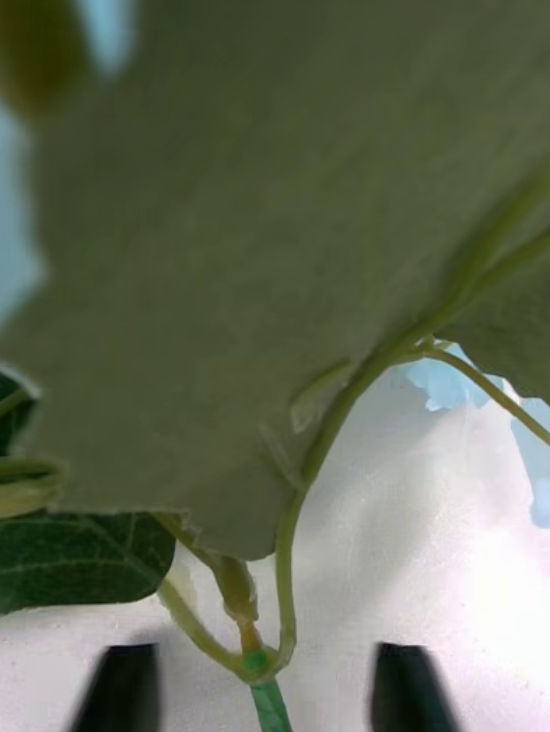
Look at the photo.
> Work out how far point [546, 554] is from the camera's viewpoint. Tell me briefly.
About 138 mm.
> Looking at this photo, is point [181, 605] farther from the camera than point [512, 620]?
No.
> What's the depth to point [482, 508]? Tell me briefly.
It's about 132 mm away.
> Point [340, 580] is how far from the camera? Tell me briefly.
121 mm or so.
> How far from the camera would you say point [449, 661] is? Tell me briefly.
Roughly 129 mm.
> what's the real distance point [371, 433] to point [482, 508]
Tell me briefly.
Around 36 mm.
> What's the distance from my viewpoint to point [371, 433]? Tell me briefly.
About 124 mm.
